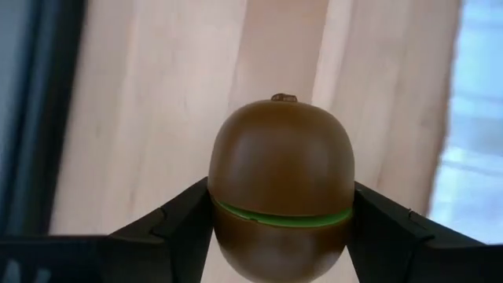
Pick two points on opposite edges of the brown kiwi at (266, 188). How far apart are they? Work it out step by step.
Actual size: about 4.6 cm
Opposite edges: (208, 188), (354, 188)
Size in the image = 354 - 208 = 146 px
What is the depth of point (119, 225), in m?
0.150
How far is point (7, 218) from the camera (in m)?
0.136
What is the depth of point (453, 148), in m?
0.136
